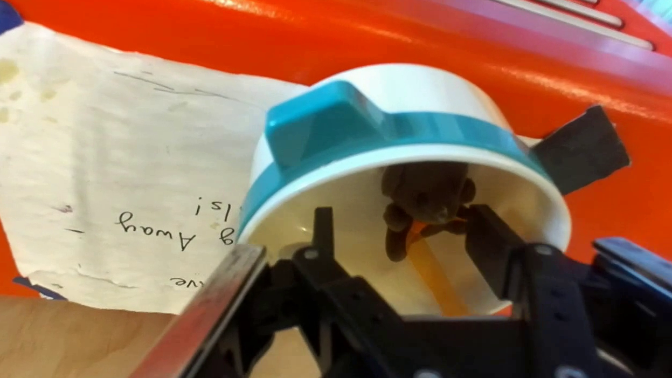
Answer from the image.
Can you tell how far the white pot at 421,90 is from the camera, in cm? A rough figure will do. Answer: 14 cm.
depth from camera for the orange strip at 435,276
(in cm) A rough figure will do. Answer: 19 cm.
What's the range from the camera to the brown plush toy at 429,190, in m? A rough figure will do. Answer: 0.16 m.
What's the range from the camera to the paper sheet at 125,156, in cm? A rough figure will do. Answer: 19 cm.
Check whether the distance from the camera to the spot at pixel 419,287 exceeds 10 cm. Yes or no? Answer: Yes.
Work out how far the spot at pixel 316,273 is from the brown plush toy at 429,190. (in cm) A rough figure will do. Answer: 7 cm.
